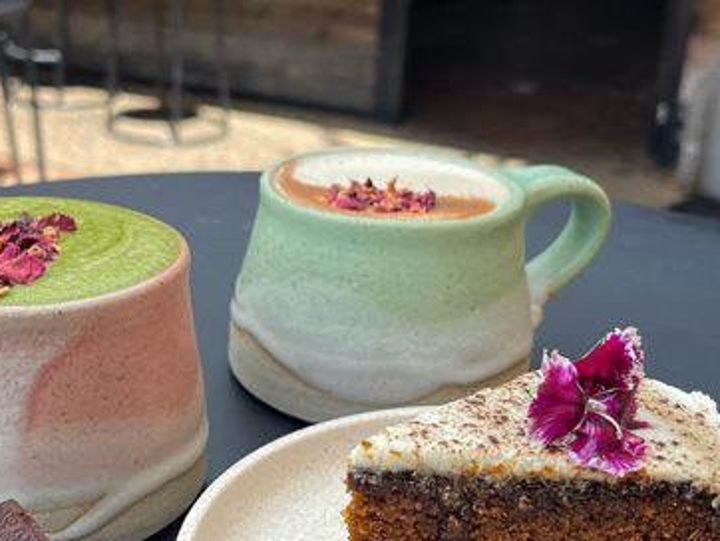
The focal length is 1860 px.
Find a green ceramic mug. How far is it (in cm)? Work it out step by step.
Location: (400, 279)
Endpoints: (233, 331), (607, 211)
Apparent size = √((607 - 233)² + (331 - 211)²) = 393 px
Actual size ≈ 11.6 cm
Depth = focal length × actual size / apparent size = 1860 × 11.6 / 393 = 54.9 cm
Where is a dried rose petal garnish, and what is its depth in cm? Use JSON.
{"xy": [6, 255], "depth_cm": 48.9}
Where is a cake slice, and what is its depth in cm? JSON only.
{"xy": [561, 538], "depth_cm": 47.6}
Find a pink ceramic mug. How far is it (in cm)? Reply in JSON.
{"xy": [2, 368], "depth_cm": 46.9}
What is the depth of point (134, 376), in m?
0.487
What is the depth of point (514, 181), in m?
0.569
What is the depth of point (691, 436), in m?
0.480
